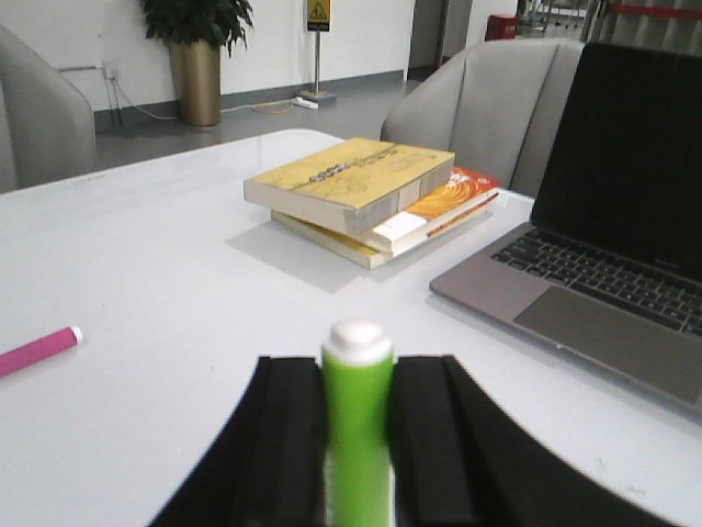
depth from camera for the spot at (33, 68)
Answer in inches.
That's 37.2 in.
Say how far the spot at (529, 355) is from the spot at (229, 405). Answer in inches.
About 9.1 in apart.
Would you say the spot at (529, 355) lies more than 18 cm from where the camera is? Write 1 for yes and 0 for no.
1
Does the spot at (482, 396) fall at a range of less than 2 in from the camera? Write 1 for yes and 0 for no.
0
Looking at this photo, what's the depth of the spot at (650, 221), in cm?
About 54.5 cm.
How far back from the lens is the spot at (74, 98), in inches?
Around 38.8 in.
